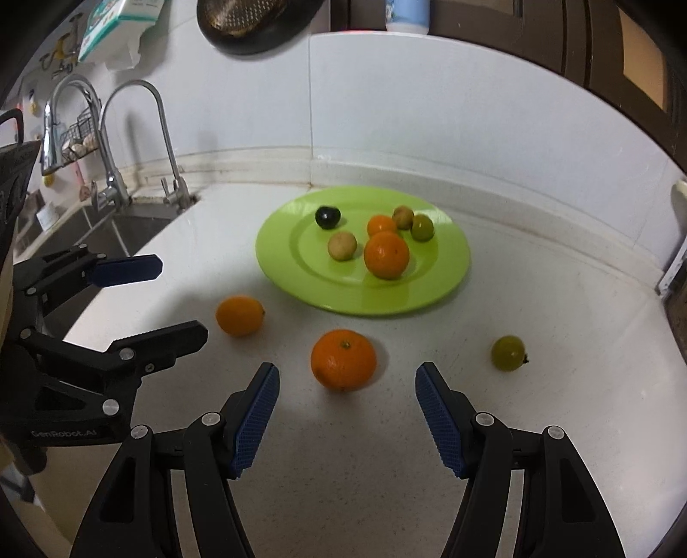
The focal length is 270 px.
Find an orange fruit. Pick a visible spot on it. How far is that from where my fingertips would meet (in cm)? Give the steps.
Where the fingertips would meet: at (349, 367), depth ~ 12.9 cm
Orange fruit: at (342, 359), depth ~ 15.0 cm
Forward = object depth - fingertip depth = 15.0 - 12.9 = 2.1 cm
Right of the fingertips ~ -0.4 cm
Down from the fingertips ~ 0.1 cm
Total distance = sqrt(forward**2 + right**2 + down**2) = sqrt(2.1**2 + (-0.4)**2 + 0.1**2) = 2.1 cm
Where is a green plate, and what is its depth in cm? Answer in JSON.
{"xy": [292, 254], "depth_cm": 25.1}
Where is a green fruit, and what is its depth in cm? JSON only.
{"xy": [509, 355], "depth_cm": 16.1}
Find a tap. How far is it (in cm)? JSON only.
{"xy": [180, 196], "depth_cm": 36.7}
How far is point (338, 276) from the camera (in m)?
0.236
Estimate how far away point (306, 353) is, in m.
0.187
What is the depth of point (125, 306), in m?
0.213
